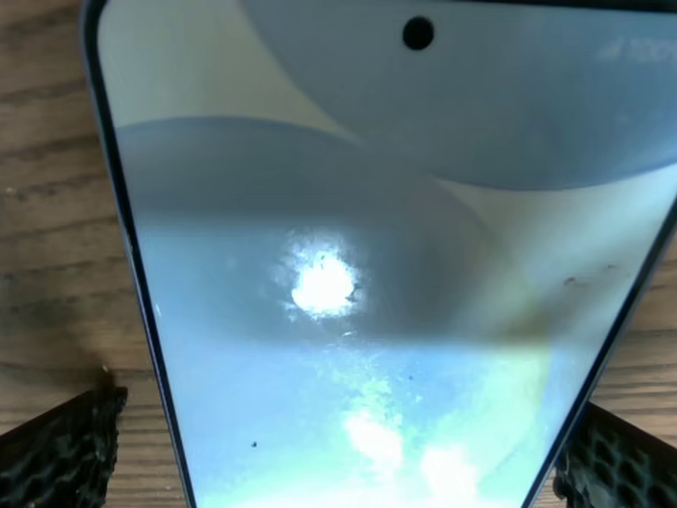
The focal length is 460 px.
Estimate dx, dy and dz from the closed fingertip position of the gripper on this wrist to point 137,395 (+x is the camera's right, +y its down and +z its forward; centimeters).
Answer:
(-4.1, -0.4, 0.0)

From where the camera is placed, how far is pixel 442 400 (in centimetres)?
8.2

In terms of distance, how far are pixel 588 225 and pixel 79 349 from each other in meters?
0.092

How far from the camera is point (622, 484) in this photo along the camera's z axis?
0.077 m

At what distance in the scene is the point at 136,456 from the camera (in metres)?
0.107

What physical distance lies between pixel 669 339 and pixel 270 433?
3.03 inches

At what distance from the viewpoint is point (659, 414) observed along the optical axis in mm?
95

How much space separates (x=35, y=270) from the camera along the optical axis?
7.8 centimetres

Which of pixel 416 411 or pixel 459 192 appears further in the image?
pixel 416 411

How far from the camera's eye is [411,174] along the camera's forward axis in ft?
0.201

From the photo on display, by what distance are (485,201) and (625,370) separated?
0.175 feet

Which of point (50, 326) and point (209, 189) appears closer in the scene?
point (209, 189)

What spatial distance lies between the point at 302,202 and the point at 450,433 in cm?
5.4

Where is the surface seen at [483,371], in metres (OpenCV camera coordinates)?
(0.025, 0.020, 0.079)

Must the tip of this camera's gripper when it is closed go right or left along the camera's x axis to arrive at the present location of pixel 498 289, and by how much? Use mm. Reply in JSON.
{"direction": "right", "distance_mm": 26}

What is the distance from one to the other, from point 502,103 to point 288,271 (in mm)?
37

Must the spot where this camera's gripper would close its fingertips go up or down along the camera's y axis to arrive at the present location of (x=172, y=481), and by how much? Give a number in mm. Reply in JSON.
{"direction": "down", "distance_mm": 22}

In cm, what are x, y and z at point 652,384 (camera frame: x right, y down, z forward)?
(6.3, 2.6, 9.1)

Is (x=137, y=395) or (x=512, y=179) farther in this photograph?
(x=137, y=395)

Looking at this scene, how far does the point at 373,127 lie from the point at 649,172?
0.124 ft

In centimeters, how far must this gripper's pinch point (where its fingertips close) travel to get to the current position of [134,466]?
5.3

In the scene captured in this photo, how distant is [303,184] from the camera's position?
62 millimetres

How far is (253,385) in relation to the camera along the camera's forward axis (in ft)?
0.268

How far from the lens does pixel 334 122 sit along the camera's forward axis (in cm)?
5.8

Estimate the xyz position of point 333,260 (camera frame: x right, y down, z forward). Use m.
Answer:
(-0.001, 0.001, 0.068)
